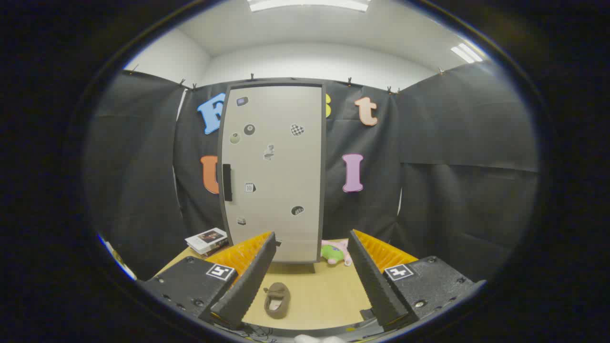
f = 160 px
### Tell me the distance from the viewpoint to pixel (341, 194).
122.1 cm

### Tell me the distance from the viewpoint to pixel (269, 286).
48.5 cm

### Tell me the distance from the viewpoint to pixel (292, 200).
54.6 cm

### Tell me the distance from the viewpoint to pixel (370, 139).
117.5 cm

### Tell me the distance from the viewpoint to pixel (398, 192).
114.3 cm

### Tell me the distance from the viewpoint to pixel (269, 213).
54.3 cm

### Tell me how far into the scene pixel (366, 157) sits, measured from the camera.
119.9 cm

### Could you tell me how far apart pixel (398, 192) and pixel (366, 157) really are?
42.6 cm

